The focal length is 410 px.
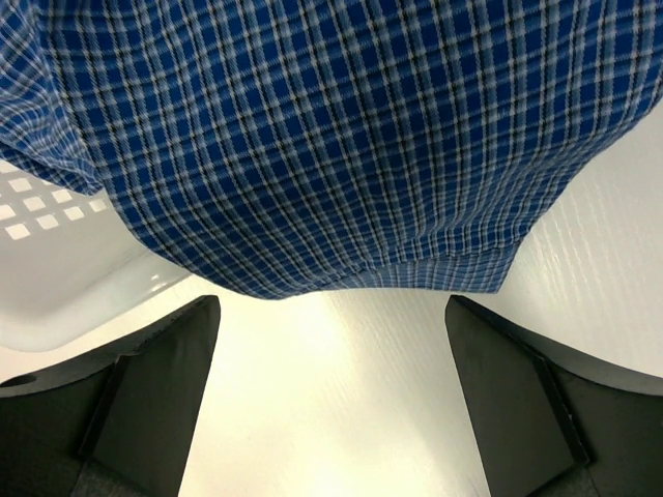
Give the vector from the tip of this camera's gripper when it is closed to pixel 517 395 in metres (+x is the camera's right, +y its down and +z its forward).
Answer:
(0.044, 0.014, -0.055)

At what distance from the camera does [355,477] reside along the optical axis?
281 mm

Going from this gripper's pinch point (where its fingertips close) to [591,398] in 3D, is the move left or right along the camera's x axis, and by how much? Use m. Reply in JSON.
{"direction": "right", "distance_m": 0.044}

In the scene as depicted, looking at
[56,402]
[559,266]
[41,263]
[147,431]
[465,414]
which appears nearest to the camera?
[56,402]

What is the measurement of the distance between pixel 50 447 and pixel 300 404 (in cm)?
22.2

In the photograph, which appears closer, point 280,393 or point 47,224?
point 47,224

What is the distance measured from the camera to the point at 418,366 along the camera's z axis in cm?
24.9

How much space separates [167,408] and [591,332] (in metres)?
0.222

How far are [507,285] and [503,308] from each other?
0.014m

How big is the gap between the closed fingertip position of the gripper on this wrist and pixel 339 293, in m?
0.097

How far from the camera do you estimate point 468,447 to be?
0.258 m

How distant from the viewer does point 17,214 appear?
18.7 centimetres

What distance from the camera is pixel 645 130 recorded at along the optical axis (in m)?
0.194

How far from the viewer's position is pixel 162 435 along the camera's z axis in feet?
0.338

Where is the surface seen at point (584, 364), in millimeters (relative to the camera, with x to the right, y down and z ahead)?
(52, 23, 84)

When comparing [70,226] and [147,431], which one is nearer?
[147,431]

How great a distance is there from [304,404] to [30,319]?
0.552ft

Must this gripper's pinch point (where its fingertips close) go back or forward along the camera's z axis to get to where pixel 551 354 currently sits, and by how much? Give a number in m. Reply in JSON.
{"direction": "back", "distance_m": 0.059}

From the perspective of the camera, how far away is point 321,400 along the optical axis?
268 mm

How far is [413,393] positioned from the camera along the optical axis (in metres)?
0.255

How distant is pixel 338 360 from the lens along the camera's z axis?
258 mm

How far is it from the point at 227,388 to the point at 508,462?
0.219 m

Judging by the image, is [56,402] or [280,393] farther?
[280,393]

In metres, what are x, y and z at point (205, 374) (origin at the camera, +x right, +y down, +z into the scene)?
(-0.044, 0.041, 0.138)

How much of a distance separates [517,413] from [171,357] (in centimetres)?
8.8

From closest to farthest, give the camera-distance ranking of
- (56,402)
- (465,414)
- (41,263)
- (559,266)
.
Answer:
(56,402), (41,263), (559,266), (465,414)

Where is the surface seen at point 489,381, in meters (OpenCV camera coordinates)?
(0.043, 0.036, 0.112)
